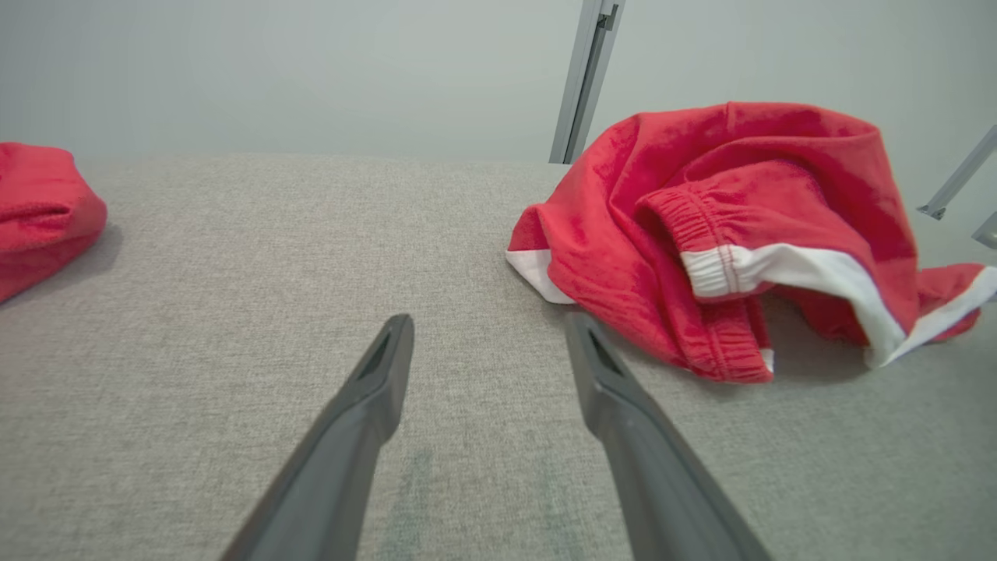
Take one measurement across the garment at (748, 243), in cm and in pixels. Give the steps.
Actual size: about 13.3 cm
Opposite edges: (732, 102), (765, 380)
Size in the image = sqrt((765 - 732)^2 + (380 - 102)^2) = 280 px
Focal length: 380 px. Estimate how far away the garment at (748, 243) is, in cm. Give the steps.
Distance = focal length * actual size / size in the image = 380 * 13.3 / 280 = 18.1 cm
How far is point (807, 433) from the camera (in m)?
0.177
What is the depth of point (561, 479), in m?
0.146
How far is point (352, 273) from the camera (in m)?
0.215
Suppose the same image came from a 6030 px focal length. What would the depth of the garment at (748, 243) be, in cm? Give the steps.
Distance = focal length * actual size / size in the image = 6030 * 13.3 / 280 = 286.4 cm
